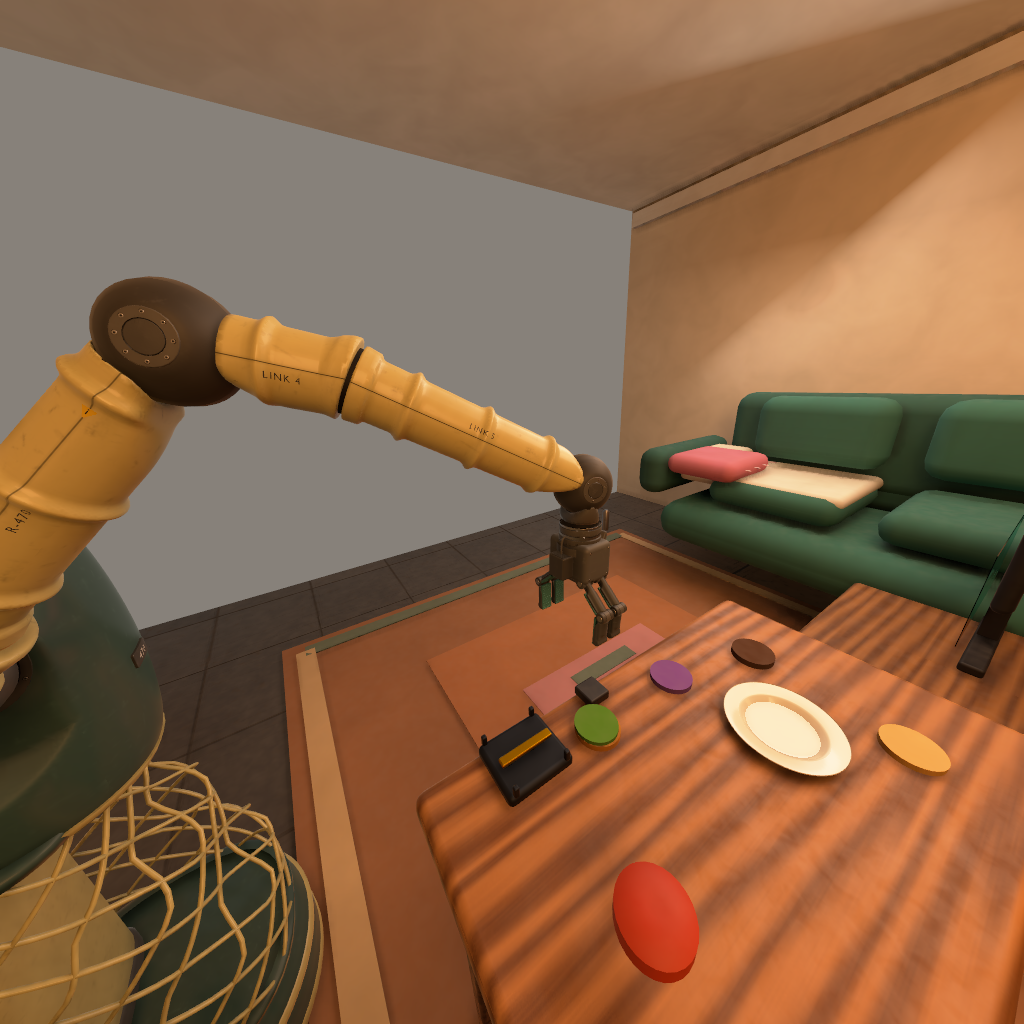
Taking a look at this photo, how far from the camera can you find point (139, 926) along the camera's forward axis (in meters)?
0.937

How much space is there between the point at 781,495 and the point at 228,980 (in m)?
2.818

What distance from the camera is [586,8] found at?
1.603 metres

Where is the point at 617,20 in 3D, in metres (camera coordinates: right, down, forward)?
(0.481, -2.240, 1.665)

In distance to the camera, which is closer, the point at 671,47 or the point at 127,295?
the point at 127,295

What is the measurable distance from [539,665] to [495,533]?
1864 mm

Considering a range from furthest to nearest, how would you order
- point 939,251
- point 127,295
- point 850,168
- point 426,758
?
point 850,168 > point 939,251 > point 426,758 > point 127,295

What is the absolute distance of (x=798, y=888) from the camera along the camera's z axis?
0.497 meters

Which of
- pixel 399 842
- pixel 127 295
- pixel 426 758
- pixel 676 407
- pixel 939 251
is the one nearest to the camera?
pixel 127 295

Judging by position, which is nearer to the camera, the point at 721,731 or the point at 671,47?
the point at 721,731

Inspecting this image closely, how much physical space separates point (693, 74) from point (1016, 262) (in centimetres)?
201.6

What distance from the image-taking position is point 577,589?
264.1 cm

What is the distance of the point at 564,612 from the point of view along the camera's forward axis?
7.798ft

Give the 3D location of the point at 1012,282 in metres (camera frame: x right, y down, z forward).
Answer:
(2.724, -1.249, 1.989)

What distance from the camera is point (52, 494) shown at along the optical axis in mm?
332

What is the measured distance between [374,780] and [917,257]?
161.03 inches

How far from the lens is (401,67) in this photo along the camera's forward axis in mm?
1857

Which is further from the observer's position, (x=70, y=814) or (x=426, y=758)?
(x=426, y=758)

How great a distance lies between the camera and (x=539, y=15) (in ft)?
5.326

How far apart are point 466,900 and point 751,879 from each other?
39.6cm

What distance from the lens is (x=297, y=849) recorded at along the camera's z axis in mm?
1244

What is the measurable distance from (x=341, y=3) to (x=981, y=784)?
10.230ft

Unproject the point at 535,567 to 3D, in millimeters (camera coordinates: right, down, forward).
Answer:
(189, 447, 2944)
